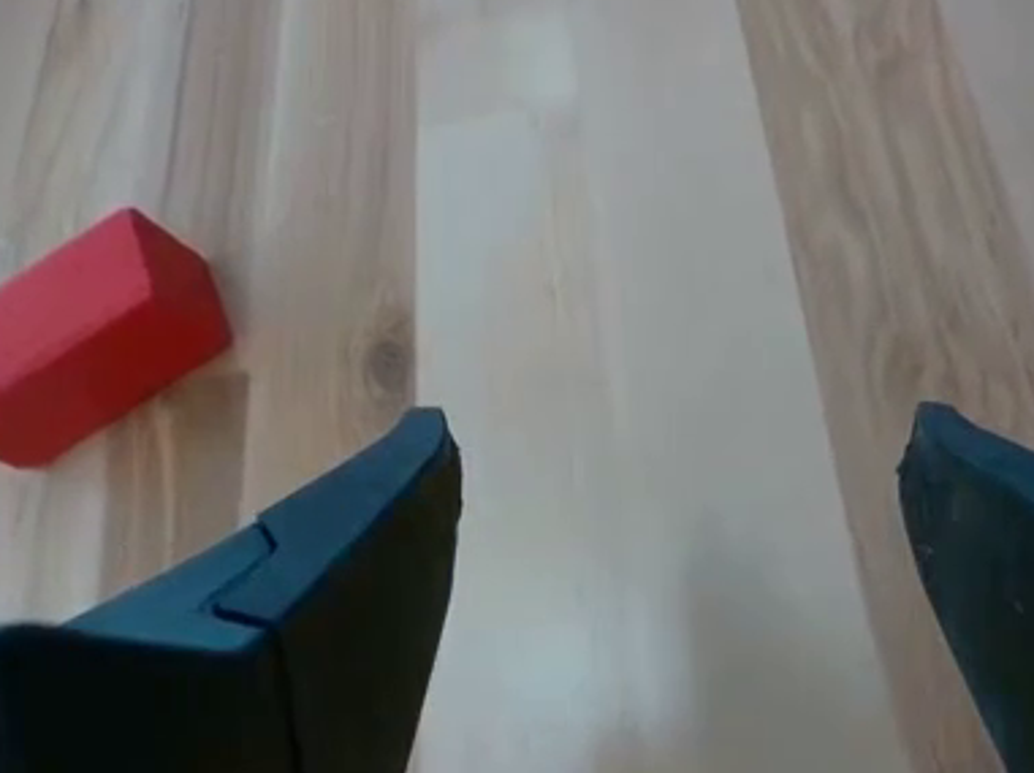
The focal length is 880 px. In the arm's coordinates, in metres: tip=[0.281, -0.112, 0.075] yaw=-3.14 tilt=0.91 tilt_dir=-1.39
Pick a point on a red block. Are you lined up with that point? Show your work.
Red block: pixel (96, 324)
Going straight down, the gripper lands at: (730, 583)
Error right in the image ≈ -0.134 m
Error up in the image ≈ 0.055 m
Image right, in the arm's axes = (cos(yaw), sin(yaw)) = (cos(-3.14), sin(-3.14)) = (-1.000, -0.002)
Image up, in the arm's axes = (-sin(yaw), cos(yaw)) = (0.002, -1.000)
Move = error right · image right + error up · image up = -0.134 · (-1.000, -0.002) + 0.055 · (0.002, -1.000) = (0.134, -0.055) m
Target = tip + move = (0.281, -0.112) + (0.134, -0.055) = (0.415, -0.167) m
Length of the move = √(0.134² + (-0.055)²) = 0.145 m
Lined up (within 0.02 m)? 0.145 ≥ 0.02, so no
